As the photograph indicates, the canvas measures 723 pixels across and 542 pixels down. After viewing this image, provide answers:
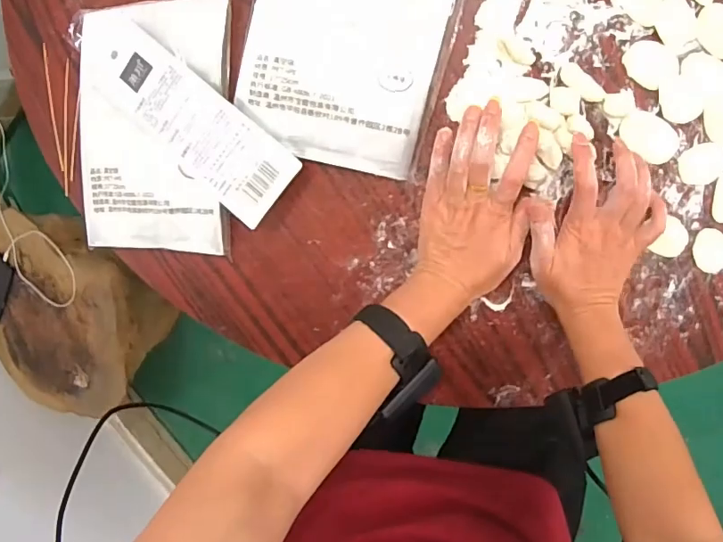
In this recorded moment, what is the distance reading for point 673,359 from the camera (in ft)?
1.663

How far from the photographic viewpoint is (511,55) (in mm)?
442

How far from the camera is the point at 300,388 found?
374mm

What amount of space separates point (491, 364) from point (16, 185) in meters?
1.549

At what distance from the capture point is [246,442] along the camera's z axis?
33.9 centimetres

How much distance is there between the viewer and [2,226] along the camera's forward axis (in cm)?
104.7

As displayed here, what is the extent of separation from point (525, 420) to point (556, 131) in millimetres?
374

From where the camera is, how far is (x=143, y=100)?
0.491 meters

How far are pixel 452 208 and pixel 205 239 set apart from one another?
248 millimetres

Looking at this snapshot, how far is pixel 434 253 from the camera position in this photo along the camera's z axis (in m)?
0.472

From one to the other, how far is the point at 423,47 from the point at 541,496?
0.428 meters

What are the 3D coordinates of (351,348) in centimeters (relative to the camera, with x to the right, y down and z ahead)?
(-0.8, 5.6, 40.1)

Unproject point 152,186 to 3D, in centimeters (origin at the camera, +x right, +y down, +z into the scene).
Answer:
(-21.4, -8.5, 52.6)

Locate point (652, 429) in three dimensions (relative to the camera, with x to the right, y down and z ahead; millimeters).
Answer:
(219, 122, 365)

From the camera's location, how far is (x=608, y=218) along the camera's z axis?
42.7 cm

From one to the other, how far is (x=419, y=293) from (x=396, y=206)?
9.7 centimetres

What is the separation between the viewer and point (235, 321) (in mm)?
595
